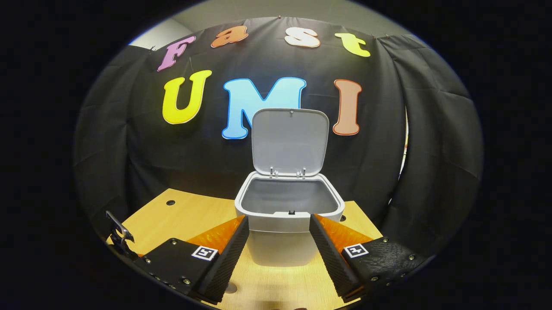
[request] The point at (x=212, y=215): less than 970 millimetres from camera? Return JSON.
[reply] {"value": true}
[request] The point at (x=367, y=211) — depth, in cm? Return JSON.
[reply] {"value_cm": 62.9}
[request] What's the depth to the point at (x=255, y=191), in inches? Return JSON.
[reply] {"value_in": 15.1}
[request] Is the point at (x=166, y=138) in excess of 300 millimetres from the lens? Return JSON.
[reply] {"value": true}
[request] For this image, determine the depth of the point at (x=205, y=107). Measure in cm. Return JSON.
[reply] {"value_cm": 50.4}
